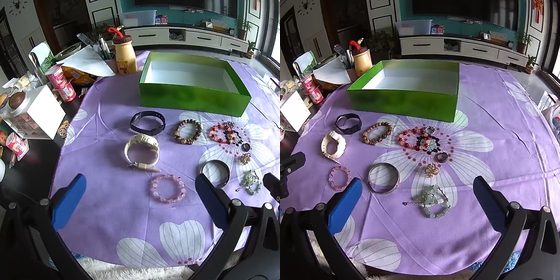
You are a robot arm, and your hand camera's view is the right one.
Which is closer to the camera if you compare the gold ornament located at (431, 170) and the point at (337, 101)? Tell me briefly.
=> The gold ornament located at (431, 170) is in front.
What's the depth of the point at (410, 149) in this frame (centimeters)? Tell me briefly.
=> Depth: 26.0 cm.
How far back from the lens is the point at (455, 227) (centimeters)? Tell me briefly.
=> The camera is 16.6 cm from the point at (455, 227).
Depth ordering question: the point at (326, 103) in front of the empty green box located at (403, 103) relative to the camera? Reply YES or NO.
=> NO.
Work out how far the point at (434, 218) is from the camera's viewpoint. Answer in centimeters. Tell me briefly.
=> It's about 17.9 cm away.
